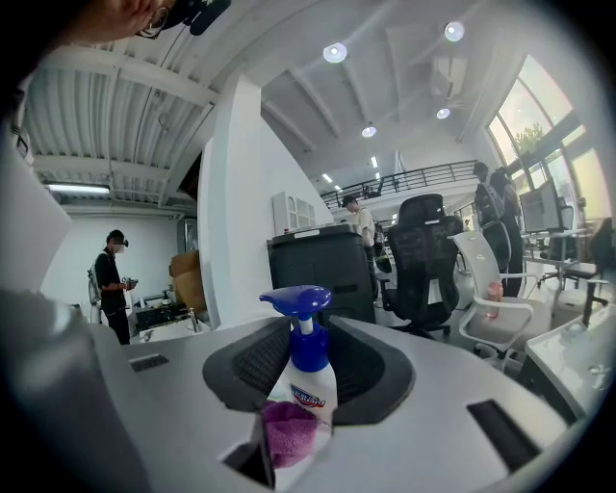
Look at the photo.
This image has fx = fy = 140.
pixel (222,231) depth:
59 cm
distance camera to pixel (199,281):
136 cm
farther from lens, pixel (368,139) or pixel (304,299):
pixel (368,139)
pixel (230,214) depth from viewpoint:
61 cm
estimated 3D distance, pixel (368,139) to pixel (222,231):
631 cm
